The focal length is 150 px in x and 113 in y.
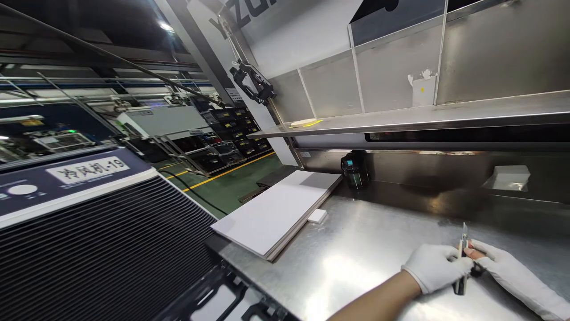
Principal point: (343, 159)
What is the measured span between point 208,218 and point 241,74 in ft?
2.58

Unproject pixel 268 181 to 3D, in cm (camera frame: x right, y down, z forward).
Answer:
(-98.9, 38.4, 192.4)

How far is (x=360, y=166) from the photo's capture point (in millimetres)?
634

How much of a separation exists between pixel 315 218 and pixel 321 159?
1.282ft

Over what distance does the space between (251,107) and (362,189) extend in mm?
831

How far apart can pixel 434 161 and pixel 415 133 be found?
481mm

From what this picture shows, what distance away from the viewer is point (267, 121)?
0.76 metres

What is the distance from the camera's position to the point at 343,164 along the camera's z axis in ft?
2.06

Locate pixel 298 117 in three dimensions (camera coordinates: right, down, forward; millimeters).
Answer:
(-202, -249, 654)

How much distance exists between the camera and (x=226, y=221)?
579mm

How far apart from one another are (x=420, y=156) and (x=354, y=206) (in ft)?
1.25

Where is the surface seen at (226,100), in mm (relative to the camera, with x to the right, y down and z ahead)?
(-2964, -1984, 3695)

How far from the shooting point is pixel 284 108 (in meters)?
0.66

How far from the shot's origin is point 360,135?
64.1 centimetres

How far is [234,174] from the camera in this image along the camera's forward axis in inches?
136.51

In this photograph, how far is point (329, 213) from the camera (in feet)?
1.86

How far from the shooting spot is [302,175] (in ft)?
2.71

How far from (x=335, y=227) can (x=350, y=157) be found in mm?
343
